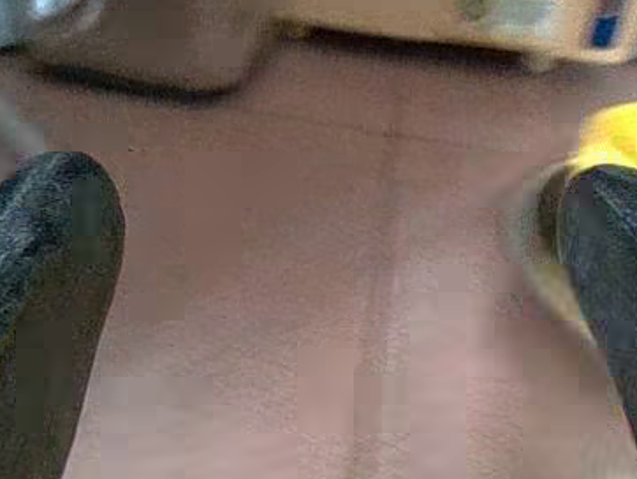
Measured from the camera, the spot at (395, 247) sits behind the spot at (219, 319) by 4.5 centimetres.
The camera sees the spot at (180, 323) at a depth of 21.1 centimetres.
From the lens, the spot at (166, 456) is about 17.2 centimetres away.
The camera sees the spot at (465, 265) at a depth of 25.4 centimetres.
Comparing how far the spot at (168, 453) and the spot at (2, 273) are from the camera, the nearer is the spot at (2, 273).
